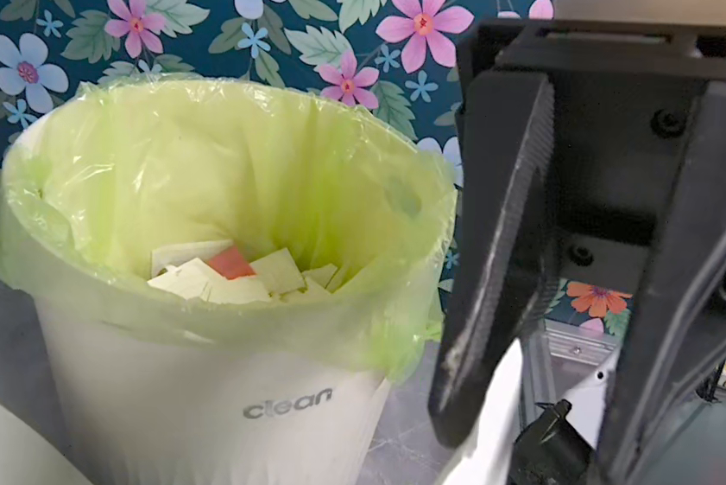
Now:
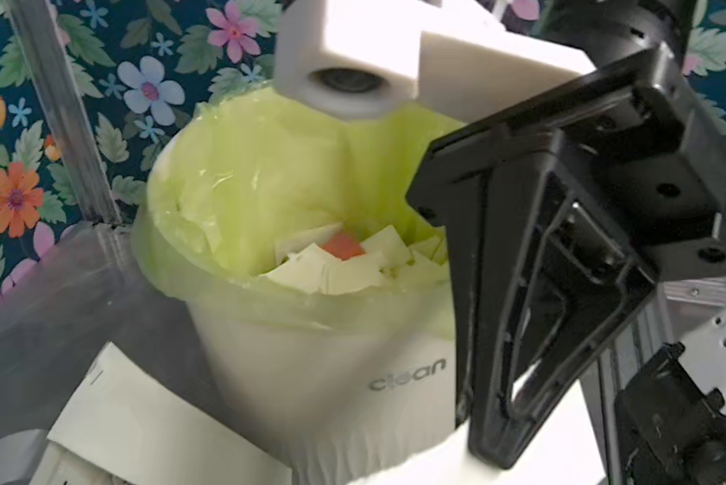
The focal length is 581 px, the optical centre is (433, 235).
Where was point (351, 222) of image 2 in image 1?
[242, 240]
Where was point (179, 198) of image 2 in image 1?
[45, 182]
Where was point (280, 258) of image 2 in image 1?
[156, 269]
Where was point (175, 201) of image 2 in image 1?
[39, 184]
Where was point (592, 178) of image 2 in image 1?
moved
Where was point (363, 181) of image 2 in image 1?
[261, 199]
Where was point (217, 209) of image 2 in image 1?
[88, 203]
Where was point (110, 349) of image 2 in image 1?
out of view
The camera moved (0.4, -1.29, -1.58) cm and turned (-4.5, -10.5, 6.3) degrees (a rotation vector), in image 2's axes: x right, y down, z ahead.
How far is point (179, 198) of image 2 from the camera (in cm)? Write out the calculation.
In image 1: (45, 182)
Lens distortion: small
Without the rotation = (45, 182) rotated by (4.5, 10.5, -6.3) degrees = (176, 177)
Parallax in y = 177 - 198 = -21 px
Pixels from centre = 177 - 235 = -58 px
Depth = (focal length * move down - pixels from centre * move ahead) / parallax = (581 * (-1.29) - (-58) * (-1.58)) / (-21) = (-749.49 - 91.64) / (-21) = -841.13 / (-21) = 40.1 cm
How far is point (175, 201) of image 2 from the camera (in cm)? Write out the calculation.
In image 1: (39, 184)
Lens distortion: small
Without the rotation = (39, 184) rotated by (4.5, 10.5, -6.3) degrees = (171, 179)
Parallax in y = 179 - 201 = -22 px
Pixels from centre = 179 - 235 = -56 px
Depth = (focal length * move down - pixels from centre * move ahead) / parallax = (581 * (-1.29) - (-56) * (-1.58)) / (-22) = (-749.49 - 88.48) / (-22) = -837.97 / (-22) = 38.1 cm
